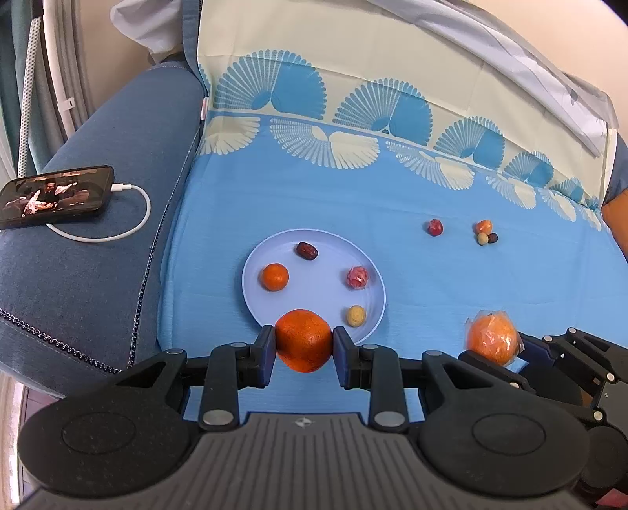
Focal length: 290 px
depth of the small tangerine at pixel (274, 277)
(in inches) Close to 14.9 in.
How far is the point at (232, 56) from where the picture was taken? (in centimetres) That's 50.7 cm.
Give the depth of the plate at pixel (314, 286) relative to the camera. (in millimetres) 408 mm, roughly.
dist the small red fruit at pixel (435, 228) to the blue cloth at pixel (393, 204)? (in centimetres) About 9.8 cm apart.
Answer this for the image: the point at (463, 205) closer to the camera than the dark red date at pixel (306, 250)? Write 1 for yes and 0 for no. 0
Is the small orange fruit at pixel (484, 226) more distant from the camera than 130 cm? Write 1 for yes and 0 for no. 0
